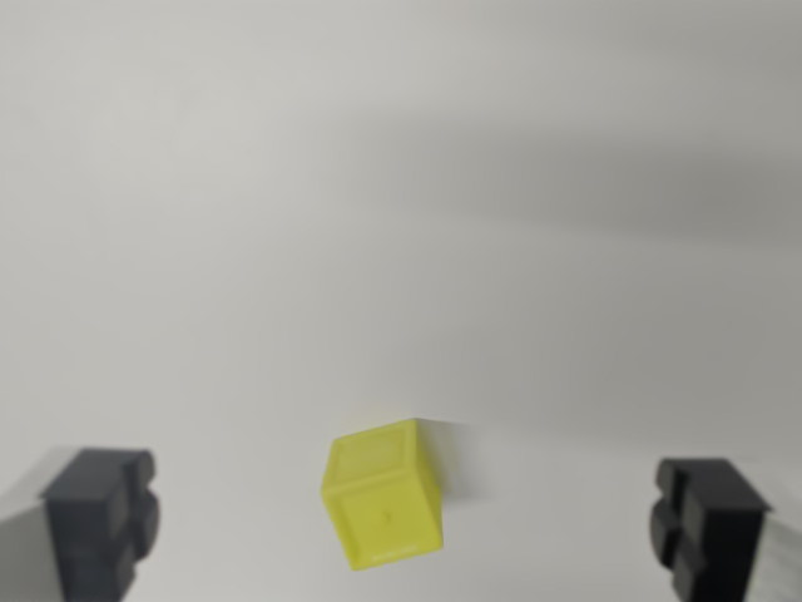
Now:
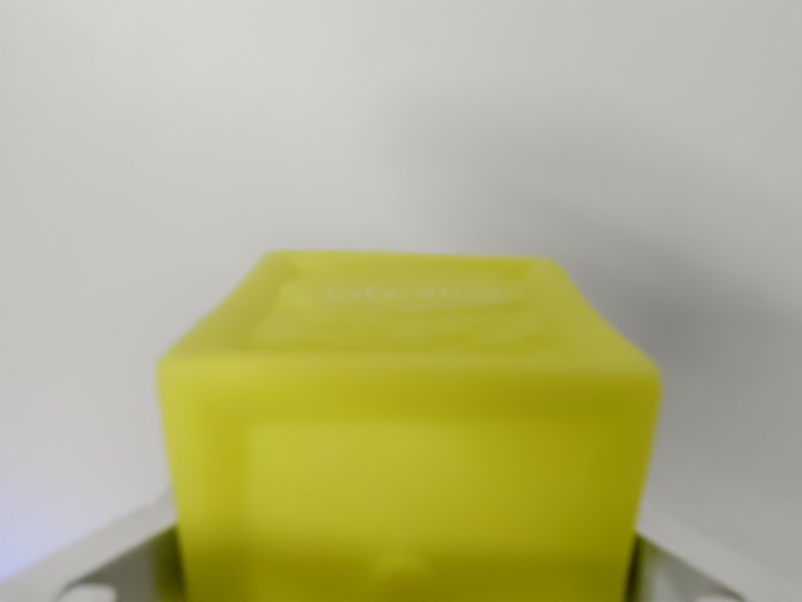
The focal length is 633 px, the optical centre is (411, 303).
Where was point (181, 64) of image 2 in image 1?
[167, 414]
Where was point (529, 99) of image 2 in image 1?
[447, 351]
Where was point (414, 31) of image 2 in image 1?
[336, 334]
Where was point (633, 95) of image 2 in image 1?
[533, 322]
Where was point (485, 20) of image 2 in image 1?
[389, 308]
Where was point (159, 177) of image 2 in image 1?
[180, 496]
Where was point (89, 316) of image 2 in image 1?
out of view
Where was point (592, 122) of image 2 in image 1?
[506, 351]
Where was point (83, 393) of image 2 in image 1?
out of view
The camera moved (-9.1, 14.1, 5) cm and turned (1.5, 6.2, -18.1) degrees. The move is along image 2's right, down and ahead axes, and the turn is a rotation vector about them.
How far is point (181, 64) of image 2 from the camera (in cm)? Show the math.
In image 1: (167, 414)
Lens distortion: small
Corrected for the turn = (167, 414) rotated by (-1.5, -6.2, 18.1) degrees = (58, 340)
Parallax in y = 340 − 64 = 276 px
Pixels from centre = 340 − 303 = 37 px
Depth = (focal length × move down − pixels from centre × move ahead) / parallax = (633 × 14.1 − 37 × 5) / 276 = (8925.3 − 185) / 276 = 8740.3 / 276 = 31.7 cm
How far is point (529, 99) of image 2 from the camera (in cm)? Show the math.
In image 1: (447, 351)
Lens distortion: small
Corrected for the turn = (447, 351) rotated by (-1.5, -6.2, 18.1) degrees = (360, 366)
Parallax in y = 366 − 99 = 267 px
Pixels from centre = 366 − 303 = 63 px
Depth = (focal length × move down − pixels from centre × move ahead) / parallax = (633 × 14.1 − 63 × 5) / 267 = (8925.3 − 315) / 267 = 8610.3 / 267 = 32.2 cm
